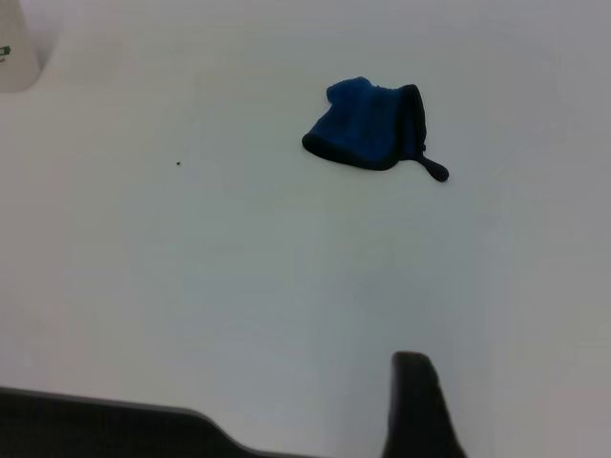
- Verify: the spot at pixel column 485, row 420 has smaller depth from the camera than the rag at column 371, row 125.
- Yes.
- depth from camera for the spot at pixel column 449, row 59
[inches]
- Estimated at 26.8in.
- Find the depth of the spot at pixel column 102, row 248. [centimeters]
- The depth is 54.3cm.
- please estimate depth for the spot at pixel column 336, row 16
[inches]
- Looks like 28.3in.
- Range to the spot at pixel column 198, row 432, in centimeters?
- It's 45.4cm away.
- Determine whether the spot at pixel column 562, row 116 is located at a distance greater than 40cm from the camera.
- Yes.
